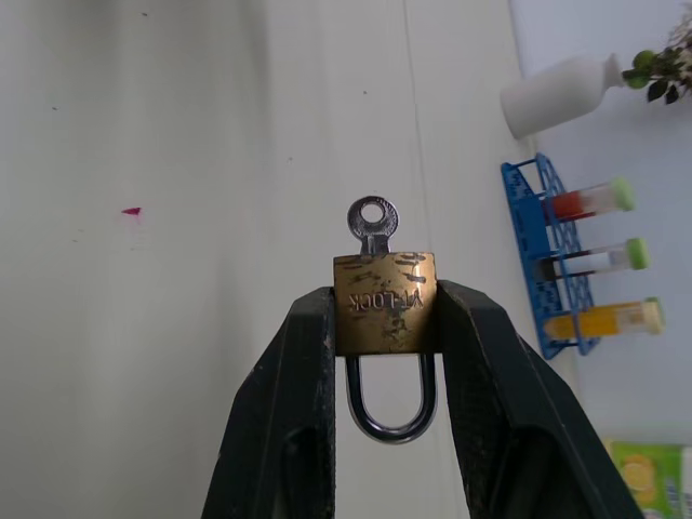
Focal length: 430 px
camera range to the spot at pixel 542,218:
51 centimeters
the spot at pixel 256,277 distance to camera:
19 centimeters
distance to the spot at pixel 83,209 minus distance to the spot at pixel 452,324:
5 centimeters
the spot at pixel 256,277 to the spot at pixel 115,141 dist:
8 centimeters
